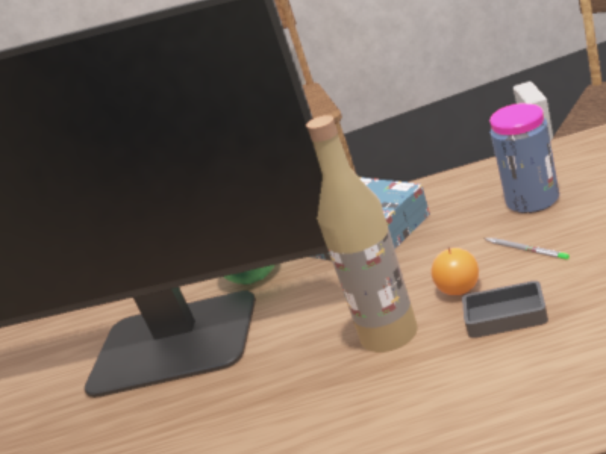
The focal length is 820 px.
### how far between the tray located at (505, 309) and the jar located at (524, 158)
It's about 24.8 cm.

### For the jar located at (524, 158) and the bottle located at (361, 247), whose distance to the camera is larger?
That's the jar.

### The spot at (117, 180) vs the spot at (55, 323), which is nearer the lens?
It looks like the spot at (117, 180) is nearer.

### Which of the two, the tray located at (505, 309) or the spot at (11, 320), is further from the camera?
The farther one is the spot at (11, 320).

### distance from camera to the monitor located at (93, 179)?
105.9 cm from the camera.

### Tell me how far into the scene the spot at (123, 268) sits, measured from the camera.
It's roughly 112.2 cm from the lens.

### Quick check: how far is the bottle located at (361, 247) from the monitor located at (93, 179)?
About 35.1 cm apart.

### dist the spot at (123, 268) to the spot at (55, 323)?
They're about 28.3 cm apart.

